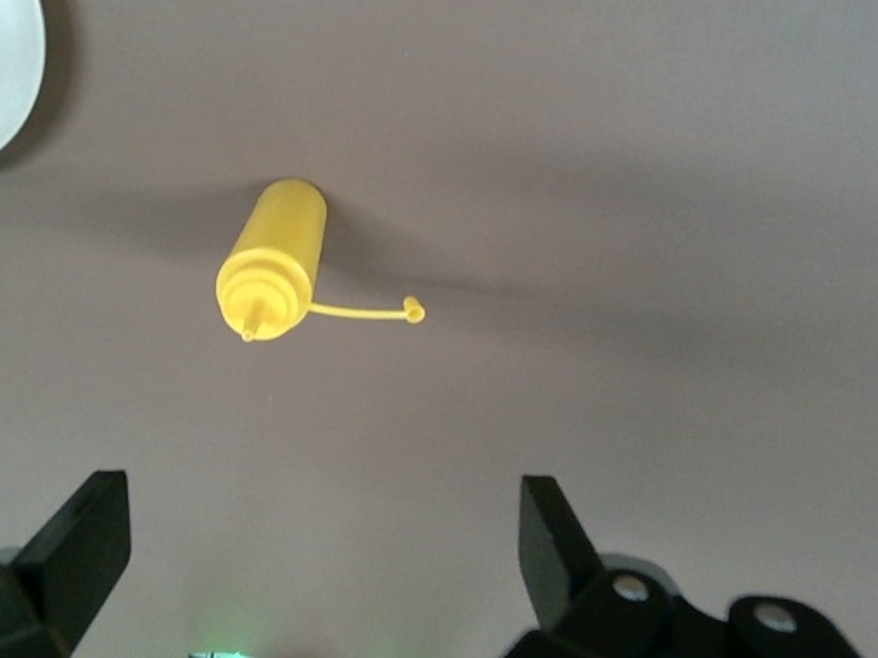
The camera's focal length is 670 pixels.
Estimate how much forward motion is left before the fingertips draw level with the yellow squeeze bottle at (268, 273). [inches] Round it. Approx. 6 inches.
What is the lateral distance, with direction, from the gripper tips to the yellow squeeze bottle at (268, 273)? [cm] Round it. Left 4 centimetres.
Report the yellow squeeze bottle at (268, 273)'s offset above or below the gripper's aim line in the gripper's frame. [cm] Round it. Up 3 centimetres.
